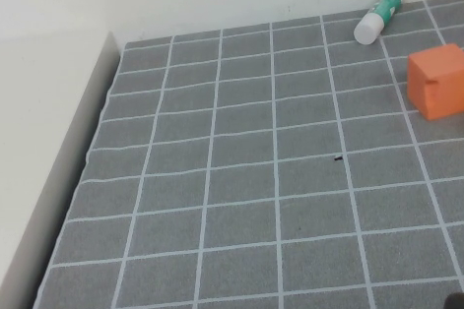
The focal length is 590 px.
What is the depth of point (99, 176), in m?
0.477
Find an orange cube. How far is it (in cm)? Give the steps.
Pixel: (441, 72)
Opposite edges: (434, 48), (451, 114)
Apparent span = √((451 − 434)² + (114 − 48)²) = 68 px
Physical span ≈ 5.3 cm
Distance = focal length × physical span / apparent span = 590 × 5.3 / 68 = 46.0 cm
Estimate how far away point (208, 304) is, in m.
0.356
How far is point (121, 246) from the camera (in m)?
0.409
